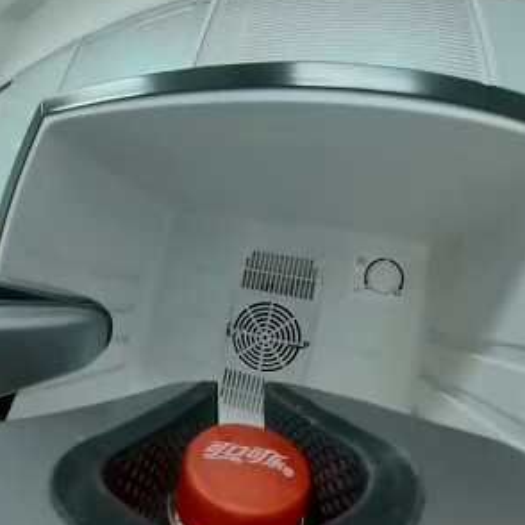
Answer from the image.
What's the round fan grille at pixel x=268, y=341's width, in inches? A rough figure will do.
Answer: I'd estimate 3 inches.
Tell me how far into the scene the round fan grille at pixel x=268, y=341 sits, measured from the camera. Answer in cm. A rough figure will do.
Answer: About 31 centimeters from the camera.
